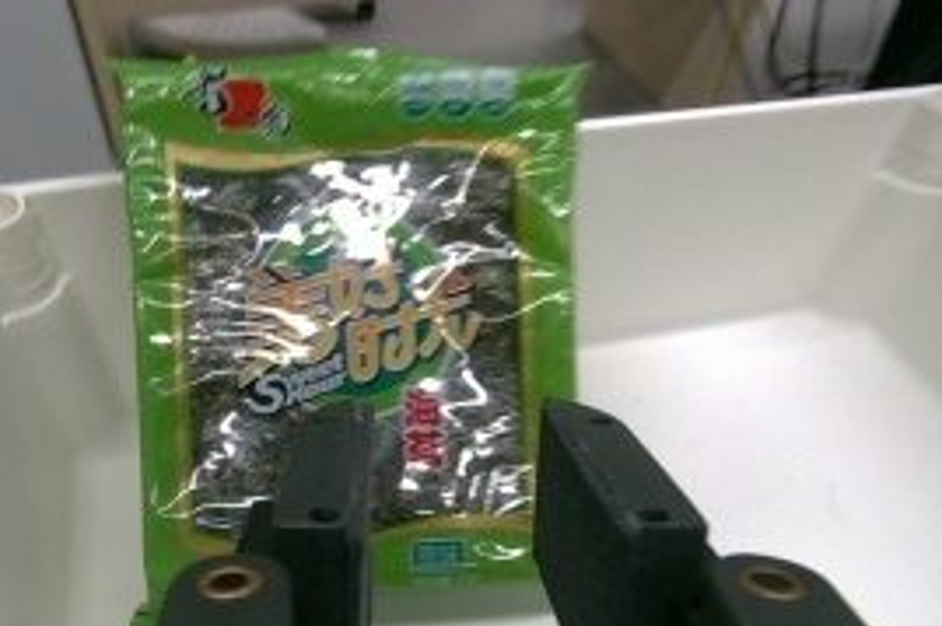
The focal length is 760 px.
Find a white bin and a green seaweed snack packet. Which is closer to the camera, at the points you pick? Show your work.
White bin: pixel (849, 253), depth ≈ 25.9 cm
Green seaweed snack packet: pixel (348, 176), depth ≈ 17.9 cm
Compare the depths: 17.9 < 25.9
Answer: green seaweed snack packet
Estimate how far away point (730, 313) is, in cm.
27.0
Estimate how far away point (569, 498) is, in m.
0.092
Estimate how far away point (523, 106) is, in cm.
18.0
